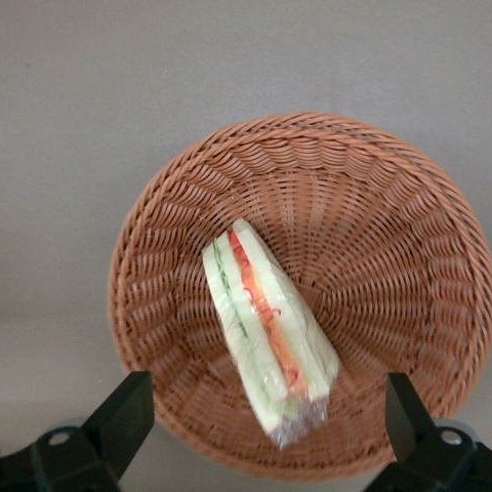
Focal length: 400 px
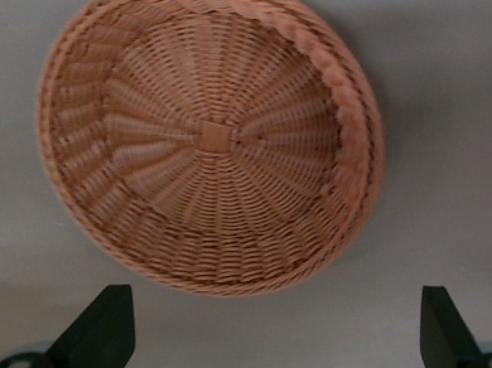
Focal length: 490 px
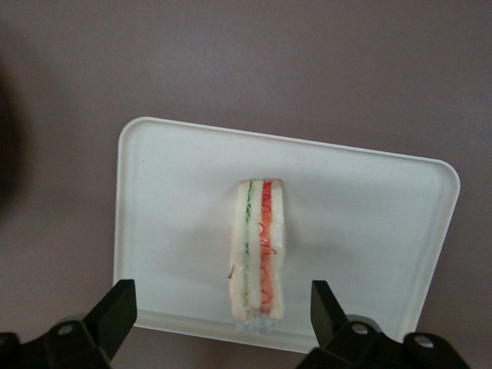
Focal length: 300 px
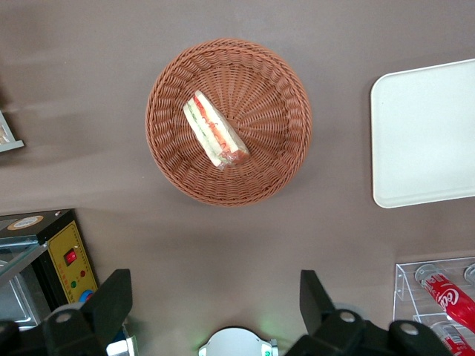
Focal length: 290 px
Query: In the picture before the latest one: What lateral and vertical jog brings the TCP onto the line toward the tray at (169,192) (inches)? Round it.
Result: left by 3 in / up by 1 in
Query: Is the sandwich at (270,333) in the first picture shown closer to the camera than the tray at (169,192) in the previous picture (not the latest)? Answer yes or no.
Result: yes
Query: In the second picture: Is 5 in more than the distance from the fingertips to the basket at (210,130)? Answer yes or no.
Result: no
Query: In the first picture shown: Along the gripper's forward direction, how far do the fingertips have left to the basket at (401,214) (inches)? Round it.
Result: 7 in
